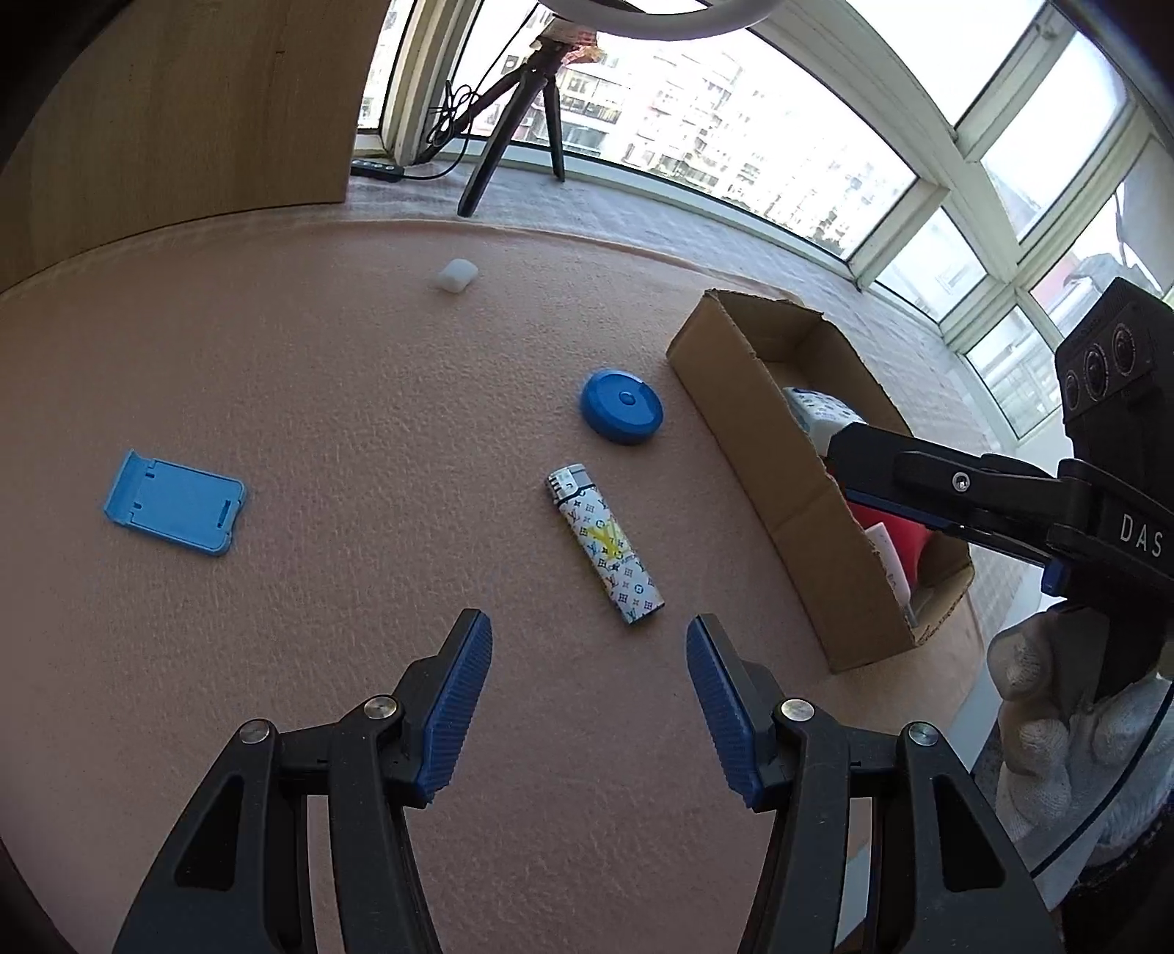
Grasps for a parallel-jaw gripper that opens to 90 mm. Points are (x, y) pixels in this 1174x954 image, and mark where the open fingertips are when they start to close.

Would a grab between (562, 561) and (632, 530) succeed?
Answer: Yes

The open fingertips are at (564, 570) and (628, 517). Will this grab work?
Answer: Yes

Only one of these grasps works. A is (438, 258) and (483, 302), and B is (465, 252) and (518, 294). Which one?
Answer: A

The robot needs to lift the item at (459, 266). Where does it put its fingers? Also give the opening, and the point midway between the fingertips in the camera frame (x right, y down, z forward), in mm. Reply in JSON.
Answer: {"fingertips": [[432, 270], [482, 291]], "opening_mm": 42, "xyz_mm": [-92, -153, 277]}

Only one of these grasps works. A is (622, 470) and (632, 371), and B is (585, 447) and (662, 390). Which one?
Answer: A

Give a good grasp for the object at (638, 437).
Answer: [[569, 379], [668, 444]]

